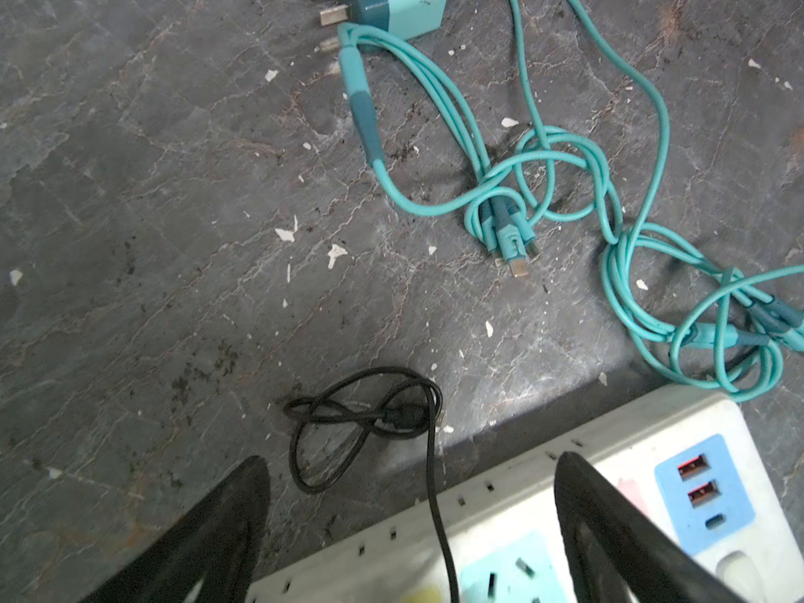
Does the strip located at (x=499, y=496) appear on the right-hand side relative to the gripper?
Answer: yep
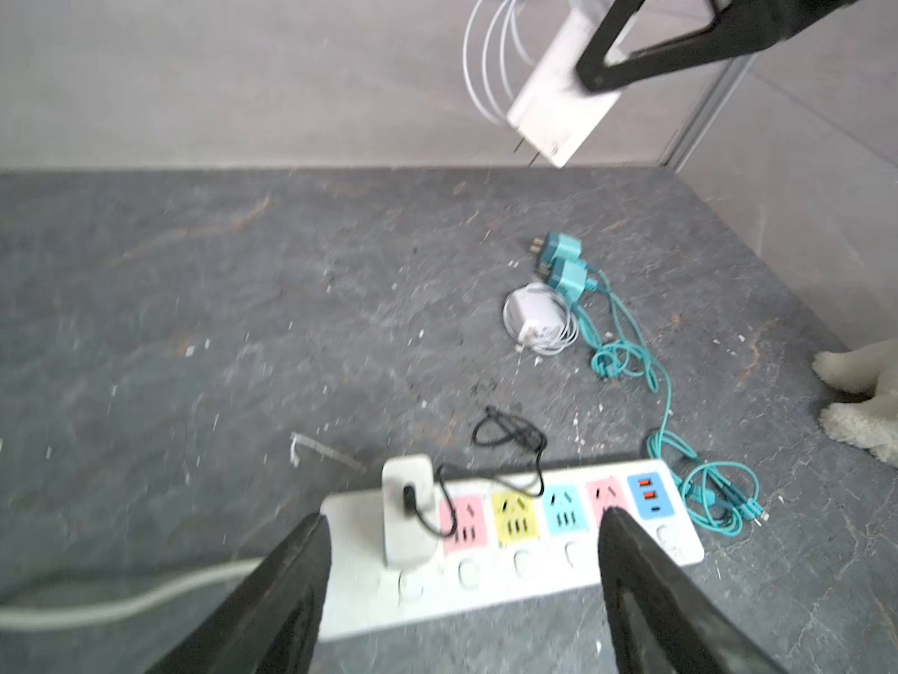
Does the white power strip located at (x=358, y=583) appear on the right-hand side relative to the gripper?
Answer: nope
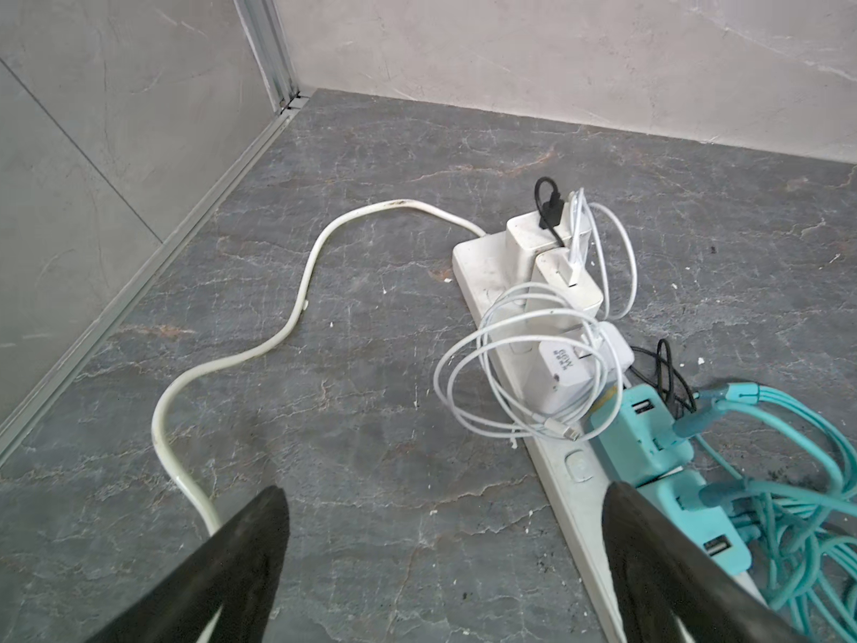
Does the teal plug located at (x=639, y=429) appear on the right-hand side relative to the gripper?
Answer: yep
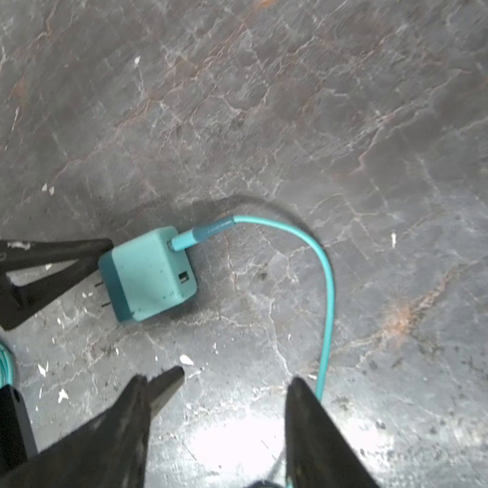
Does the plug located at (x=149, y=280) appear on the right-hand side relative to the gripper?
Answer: nope
